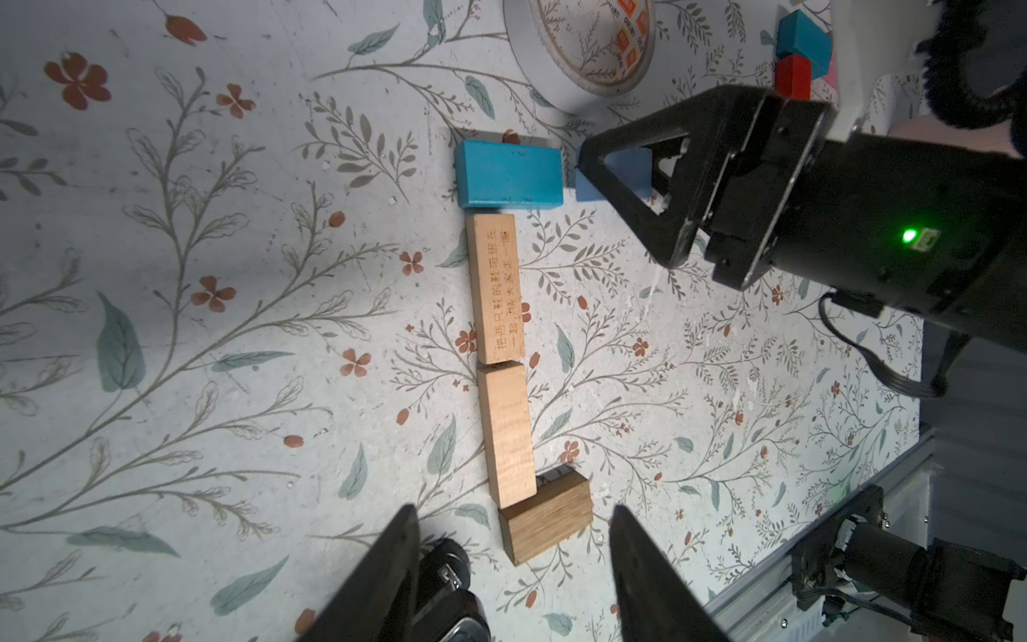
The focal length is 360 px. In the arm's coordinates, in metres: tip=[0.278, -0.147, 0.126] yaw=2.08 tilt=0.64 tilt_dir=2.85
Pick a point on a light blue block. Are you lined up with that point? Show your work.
Light blue block: pixel (504, 175)
Going straight down, the gripper lands at: (417, 414)
Gap right in the picture ≈ 0.042 m
Gap up in the picture ≈ 0.117 m
Picture right, in the arm's axes = (cos(yaw), sin(yaw)) = (cos(2.08), sin(2.08)) = (-0.487, 0.873)
Picture up, in the arm's axes = (-sin(yaw), cos(yaw)) = (-0.873, -0.487)
Move = gap right · picture right + gap up · picture up = 0.042 · (-0.487, 0.873) + 0.117 · (-0.873, -0.487) = (-0.123, -0.020) m
New position = tip + move = (0.278, -0.147) + (-0.123, -0.020) = (0.155, -0.167) m
Length of the move = √((-0.123)² + (-0.020)²) = 0.125 m
Lined up (within 0.02 m)? 0.125 ≥ 0.02, so no
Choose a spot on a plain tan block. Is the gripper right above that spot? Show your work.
Plain tan block: pixel (500, 380)
Going straight down, the gripper lands at: (417, 414)
Gap right in the picture ≈ 0.043 m
Gap up in the picture ≈ 0.015 m
Picture right, in the arm's axes = (cos(yaw), sin(yaw)) = (cos(2.08), sin(2.08)) = (-0.487, 0.873)
Picture up, in the arm's axes = (-sin(yaw), cos(yaw)) = (-0.873, -0.487)
Move = gap right · picture right + gap up · picture up = 0.043 · (-0.487, 0.873) + 0.015 · (-0.873, -0.487) = (-0.034, 0.030) m
New position = tip + move = (0.278, -0.147) + (-0.034, 0.030) = (0.244, -0.117) m
Length of the move = √((-0.034)² + 0.030²) = 0.045 m
Lined up (within 0.02 m)? 0.045 ≥ 0.02, so no
